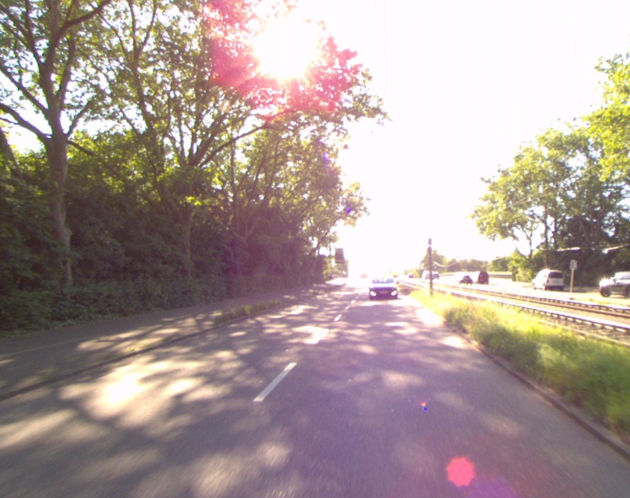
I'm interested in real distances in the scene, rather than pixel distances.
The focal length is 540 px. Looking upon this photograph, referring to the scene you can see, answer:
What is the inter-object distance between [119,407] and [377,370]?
13.5 feet

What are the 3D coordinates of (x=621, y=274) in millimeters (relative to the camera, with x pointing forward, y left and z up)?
(43462, -26308, -2062)

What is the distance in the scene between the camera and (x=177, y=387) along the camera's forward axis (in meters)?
8.76

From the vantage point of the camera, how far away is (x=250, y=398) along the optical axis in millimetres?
7701

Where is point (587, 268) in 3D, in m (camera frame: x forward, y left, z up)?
(52.40, -28.05, -1.92)

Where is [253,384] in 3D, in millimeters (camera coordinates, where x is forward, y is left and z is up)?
(8660, 907, -2158)

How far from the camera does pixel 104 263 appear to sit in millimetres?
20963

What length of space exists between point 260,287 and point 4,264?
97.5ft

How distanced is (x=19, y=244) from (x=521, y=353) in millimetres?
13403

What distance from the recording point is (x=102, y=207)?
801 inches

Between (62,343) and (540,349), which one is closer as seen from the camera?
(540,349)

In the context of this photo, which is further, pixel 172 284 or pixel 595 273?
pixel 595 273

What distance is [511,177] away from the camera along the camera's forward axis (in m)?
54.8

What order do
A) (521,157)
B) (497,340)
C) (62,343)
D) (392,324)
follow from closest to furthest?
(497,340) → (62,343) → (392,324) → (521,157)

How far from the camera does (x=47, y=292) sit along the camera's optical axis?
16822 mm

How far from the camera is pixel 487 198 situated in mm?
74723

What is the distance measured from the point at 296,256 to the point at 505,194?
26307mm

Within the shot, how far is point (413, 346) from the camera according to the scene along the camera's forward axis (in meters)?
12.1

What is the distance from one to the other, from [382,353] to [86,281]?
12.3 metres

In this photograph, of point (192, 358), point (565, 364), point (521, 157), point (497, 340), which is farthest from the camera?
point (521, 157)

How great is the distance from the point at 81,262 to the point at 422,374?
48.7 feet

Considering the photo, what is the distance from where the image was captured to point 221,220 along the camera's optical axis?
38.5m

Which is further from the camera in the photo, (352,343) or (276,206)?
(276,206)
